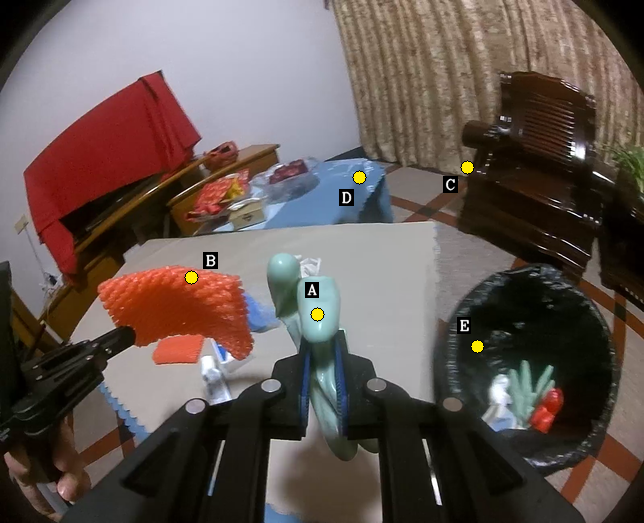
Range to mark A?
10.9 centimeters
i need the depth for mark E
36.5 centimeters
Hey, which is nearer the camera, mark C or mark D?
Mark D
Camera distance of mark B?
15.7 centimeters
